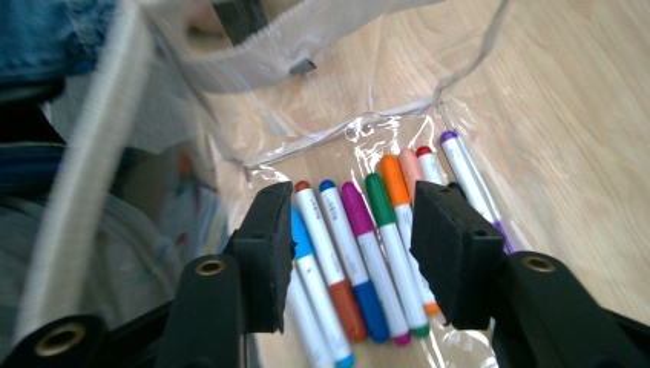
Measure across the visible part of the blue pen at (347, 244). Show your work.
Actual size ≈ 13.2 cm
Opposite edges: (324, 182), (383, 342)
Size in pixels = √((383 - 324)² + (342 - 182)²) = 171 px
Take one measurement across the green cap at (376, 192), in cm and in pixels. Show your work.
Actual size ≈ 4.4 cm
Opposite edges: (370, 173), (387, 223)
Size in pixels = √((387 - 370)² + (223 - 173)²) = 53 px
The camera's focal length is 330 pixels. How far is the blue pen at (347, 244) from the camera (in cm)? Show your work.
Depth = focal length × actual size / size in pixels = 330 × 13.2 / 171 = 25.5 cm
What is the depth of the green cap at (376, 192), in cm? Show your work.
Depth = focal length × actual size / size in pixels = 330 × 4.4 / 53 = 27.4 cm
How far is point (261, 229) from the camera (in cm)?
7.7
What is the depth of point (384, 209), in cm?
27.3
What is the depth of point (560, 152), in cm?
30.7
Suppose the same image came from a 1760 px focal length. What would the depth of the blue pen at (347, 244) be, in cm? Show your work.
Depth = focal length × actual size / size in pixels = 1760 × 13.2 / 171 = 135.9 cm
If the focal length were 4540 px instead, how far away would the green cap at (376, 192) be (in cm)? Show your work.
Depth = focal length × actual size / size in pixels = 4540 × 4.4 / 53 = 376.9 cm
